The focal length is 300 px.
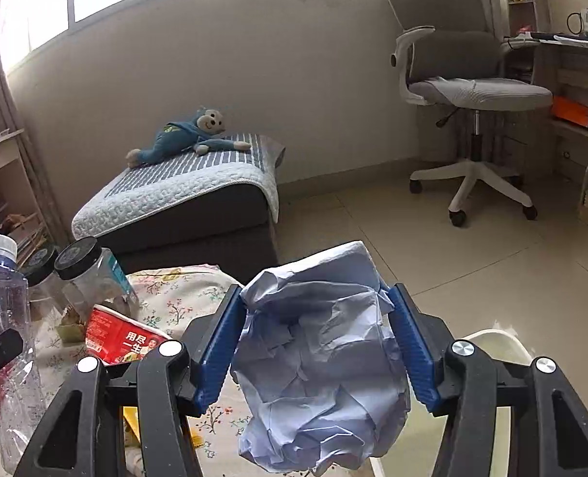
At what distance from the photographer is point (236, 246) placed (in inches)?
28.76

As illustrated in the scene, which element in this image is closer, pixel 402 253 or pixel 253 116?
pixel 402 253

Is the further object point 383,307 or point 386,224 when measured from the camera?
point 386,224

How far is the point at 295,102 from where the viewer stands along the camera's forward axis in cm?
115.8

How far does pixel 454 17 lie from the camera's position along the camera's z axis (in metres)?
0.856

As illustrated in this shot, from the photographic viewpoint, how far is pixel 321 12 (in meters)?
0.970

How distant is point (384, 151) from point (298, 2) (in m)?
0.797

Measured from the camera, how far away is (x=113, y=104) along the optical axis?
101.6cm

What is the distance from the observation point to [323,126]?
1.230 meters

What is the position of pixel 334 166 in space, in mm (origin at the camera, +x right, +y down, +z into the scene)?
(184, -329, 1333)

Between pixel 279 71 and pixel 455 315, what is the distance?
42.59 inches

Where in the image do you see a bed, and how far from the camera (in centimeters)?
(183, 191), 64.7 centimeters

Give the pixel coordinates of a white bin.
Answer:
(506,356)

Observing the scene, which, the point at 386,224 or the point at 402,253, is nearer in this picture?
the point at 402,253

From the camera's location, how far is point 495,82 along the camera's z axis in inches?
31.10

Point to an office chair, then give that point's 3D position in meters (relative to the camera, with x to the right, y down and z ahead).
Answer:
(463, 94), at (0.492, -0.418, 0.696)

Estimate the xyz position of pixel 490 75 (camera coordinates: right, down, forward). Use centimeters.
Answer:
(84.0, -69.8, 94.4)

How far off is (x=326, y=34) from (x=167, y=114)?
744mm

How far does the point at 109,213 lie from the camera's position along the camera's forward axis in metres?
0.654

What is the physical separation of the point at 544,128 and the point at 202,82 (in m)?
1.561
